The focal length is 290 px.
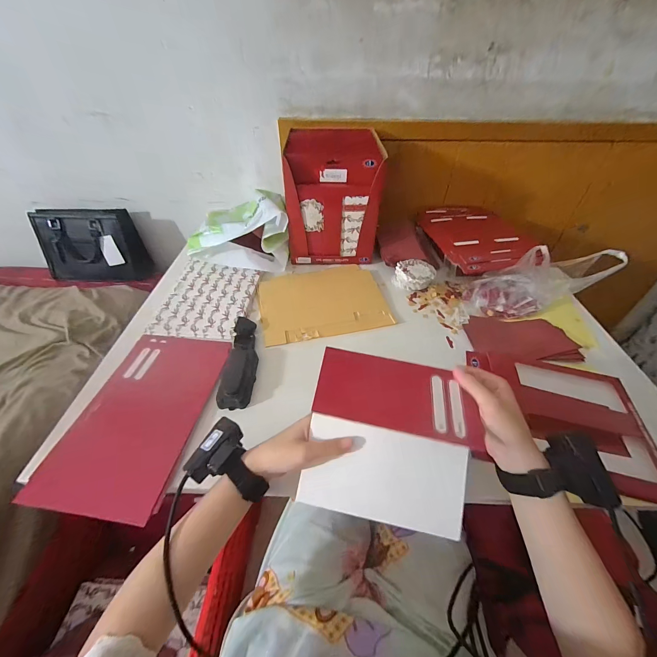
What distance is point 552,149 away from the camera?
89.2 centimetres

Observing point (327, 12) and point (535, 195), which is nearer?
point (327, 12)

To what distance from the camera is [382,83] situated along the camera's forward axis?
694 millimetres

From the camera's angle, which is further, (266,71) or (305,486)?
(266,71)

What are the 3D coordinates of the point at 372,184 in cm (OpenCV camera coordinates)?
(9.0, -29.4, 59.7)

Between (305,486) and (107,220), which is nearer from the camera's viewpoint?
(305,486)

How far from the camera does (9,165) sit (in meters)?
0.823

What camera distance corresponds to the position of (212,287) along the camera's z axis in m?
0.644

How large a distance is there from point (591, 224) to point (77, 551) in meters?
1.798

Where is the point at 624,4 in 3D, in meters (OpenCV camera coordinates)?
(0.614, -0.672, 0.605)

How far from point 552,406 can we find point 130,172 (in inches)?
44.88

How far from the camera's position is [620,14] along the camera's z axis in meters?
0.616

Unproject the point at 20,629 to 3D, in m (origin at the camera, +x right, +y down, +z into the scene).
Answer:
(-0.517, 0.506, 0.490)

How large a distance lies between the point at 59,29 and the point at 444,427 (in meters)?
1.074

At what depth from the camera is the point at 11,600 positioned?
0.471m

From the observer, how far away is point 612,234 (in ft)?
3.504

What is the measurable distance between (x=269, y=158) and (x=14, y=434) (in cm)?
79.9

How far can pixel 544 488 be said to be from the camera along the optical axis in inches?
11.31

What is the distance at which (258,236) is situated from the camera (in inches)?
26.65

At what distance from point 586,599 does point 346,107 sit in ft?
3.080

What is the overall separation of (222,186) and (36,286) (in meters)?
0.607

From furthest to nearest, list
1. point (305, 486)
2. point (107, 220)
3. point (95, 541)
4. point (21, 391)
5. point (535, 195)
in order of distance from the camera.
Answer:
point (535, 195) → point (107, 220) → point (95, 541) → point (21, 391) → point (305, 486)

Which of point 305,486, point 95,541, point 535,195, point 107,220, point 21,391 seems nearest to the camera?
point 305,486
